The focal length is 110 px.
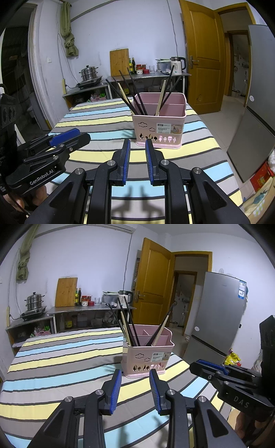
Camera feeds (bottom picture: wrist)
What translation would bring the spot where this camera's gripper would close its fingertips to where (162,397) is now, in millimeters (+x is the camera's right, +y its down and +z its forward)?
(20, 5, -60)

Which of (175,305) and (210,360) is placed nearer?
(210,360)

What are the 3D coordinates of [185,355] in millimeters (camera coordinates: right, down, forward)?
(618, 139, 1212)

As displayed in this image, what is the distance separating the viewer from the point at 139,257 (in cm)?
148.9

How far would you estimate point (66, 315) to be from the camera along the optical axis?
1.223m

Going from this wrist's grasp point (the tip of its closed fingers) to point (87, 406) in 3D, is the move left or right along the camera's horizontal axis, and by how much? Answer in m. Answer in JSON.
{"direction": "left", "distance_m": 0.034}

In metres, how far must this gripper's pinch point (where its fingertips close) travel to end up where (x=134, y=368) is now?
0.188

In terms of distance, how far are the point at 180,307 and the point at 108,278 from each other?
3.036 m

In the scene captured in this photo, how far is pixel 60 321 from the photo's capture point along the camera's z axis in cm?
116.9

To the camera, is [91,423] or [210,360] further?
[210,360]

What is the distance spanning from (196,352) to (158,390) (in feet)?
3.937

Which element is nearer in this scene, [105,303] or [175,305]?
[105,303]

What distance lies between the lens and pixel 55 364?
294 millimetres

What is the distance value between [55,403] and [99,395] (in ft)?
0.760

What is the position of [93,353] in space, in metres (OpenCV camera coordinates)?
(-0.167, 0.036, 0.398)

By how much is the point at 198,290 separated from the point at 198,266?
29.73 inches

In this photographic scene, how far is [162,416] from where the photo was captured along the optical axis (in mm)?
208

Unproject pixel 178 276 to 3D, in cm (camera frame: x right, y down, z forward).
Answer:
(141.4, -229.5, 280.8)

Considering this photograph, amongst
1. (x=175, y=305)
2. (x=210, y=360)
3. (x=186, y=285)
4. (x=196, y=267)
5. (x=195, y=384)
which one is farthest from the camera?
(x=175, y=305)

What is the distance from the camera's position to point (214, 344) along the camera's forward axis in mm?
863

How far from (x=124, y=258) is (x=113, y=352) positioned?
1800mm

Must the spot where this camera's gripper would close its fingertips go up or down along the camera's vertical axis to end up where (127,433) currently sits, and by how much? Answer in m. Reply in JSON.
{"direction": "down", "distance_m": 0.151}

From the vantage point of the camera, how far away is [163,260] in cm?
138.5

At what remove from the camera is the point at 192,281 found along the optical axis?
8.474 feet

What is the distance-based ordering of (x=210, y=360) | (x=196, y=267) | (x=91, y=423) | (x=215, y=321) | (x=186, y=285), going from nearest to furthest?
(x=91, y=423) < (x=215, y=321) < (x=210, y=360) < (x=196, y=267) < (x=186, y=285)

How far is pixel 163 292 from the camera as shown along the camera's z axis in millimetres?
1752

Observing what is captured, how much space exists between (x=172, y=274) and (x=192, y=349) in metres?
1.545
